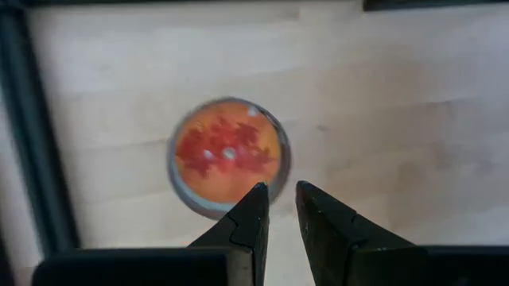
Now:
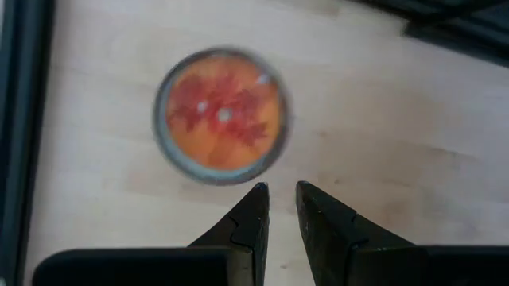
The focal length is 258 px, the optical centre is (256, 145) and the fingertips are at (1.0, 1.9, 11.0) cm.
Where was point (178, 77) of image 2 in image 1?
[179, 137]
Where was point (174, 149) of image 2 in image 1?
[196, 197]
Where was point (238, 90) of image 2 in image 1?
[234, 129]
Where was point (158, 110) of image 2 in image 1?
[171, 169]
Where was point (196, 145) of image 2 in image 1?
[214, 188]
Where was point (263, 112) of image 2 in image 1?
[262, 139]
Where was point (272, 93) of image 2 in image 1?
[264, 120]
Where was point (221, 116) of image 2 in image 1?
[227, 155]
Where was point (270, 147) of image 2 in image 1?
[279, 166]
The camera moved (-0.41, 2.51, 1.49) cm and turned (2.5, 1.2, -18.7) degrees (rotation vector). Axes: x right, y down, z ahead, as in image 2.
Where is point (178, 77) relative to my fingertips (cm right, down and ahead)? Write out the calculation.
In image 1: (179, 137)
Lens distortion: small
With the camera's turn undone = (179, 137) rotated by (-2.5, -1.2, 18.7) degrees = (178, 123)
Parallax in y = 123 - 77 = 46 px
Pixels from centre = 123 - 145 = -22 px
Depth = (focal length * move down - pixels from centre * move ahead) / parallax = (258 * 2.51 - (-22) * 1.49) / 46 = (647.58 - (-32.78)) / 46 = 680.36 / 46 = 14.8 cm
Right of the camera = (x - centre x) * depth / focal length = (178 - 256) * 14.8 / 258 = -4.5 cm
Down from the camera = (y - centre y) * depth / focal length = (77 - 145) * 14.8 / 258 = -3.9 cm
Offset = (right, down, depth) - fingertips = (-4.5, -3.9, 14.8) - (1.0, 1.9, 11.0) = (-5.5, -5.8, 3.8) cm
Is that point where the fingertips would close? no
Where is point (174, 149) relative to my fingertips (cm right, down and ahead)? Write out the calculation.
In image 1: (196, 197)
Lens distortion: small
With the camera's turn undone = (196, 197) rotated by (-2.5, -1.2, 18.7) degrees = (174, 186)
Parallax in y = 186 - 149 = 37 px
Pixels from centre = 186 - 145 = 41 px
Depth = (focal length * move down - pixels from centre * move ahead) / parallax = (258 * 2.51 - 41 * 1.49) / 37 = (647.58 - 61.09) / 37 = 586.49 / 37 = 15.9 cm
Right of the camera = (x - centre x) * depth / focal length = (174 - 256) * 15.9 / 258 = -5.1 cm
Down from the camera = (y - centre y) * depth / focal length = (149 - 145) * 15.9 / 258 = 0.2 cm
Offset = (right, down, depth) - fingertips = (-5.1, 0.2, 15.9) - (1.0, 1.9, 11.0) = (-6.1, -1.7, 4.9) cm
Is that point where the fingertips would close? no
